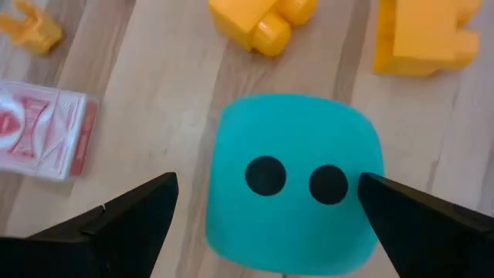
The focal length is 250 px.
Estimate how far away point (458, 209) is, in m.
0.072
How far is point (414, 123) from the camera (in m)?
0.184
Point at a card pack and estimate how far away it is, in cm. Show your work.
Position in the image: (45, 127)
Opposite edges: (33, 176), (49, 87)
Size in pixels = √((49 - 33)² + (176 - 87)²) = 90 px
Real size ≈ 6.9 cm
Distance = focal length × real size / size in pixels = 250 × 6.9 / 90 = 19.2 cm
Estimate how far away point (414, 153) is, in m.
0.182
